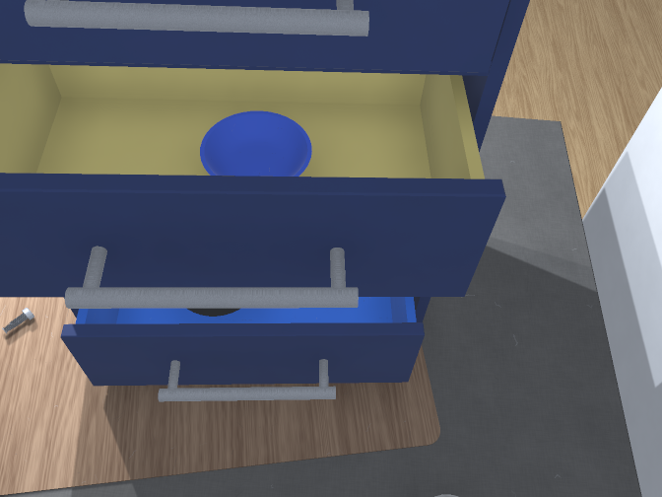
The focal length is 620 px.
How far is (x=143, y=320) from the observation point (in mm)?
627

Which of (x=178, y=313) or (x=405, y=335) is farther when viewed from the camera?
(x=178, y=313)

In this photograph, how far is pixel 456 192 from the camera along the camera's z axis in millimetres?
312

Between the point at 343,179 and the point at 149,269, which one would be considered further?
the point at 149,269

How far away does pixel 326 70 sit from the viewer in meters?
0.358

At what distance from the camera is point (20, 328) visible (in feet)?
2.071

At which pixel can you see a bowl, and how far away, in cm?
(256, 146), 45.4 cm

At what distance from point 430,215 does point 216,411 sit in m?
0.354

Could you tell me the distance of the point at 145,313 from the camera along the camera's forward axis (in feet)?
2.074

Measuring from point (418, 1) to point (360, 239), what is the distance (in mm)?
125

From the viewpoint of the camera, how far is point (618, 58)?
6.294 feet

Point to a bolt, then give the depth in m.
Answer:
(19, 319), 0.627 m

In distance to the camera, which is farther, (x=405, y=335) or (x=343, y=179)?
(x=405, y=335)

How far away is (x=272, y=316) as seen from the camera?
636mm

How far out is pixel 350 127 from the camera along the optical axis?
476mm

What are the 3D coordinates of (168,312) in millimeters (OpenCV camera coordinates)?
(-164, 64, 634)

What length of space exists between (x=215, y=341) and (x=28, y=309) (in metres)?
0.235

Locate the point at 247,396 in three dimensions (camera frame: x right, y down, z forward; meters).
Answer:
(-0.071, 0.126, 0.531)

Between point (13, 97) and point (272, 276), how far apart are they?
0.672 feet
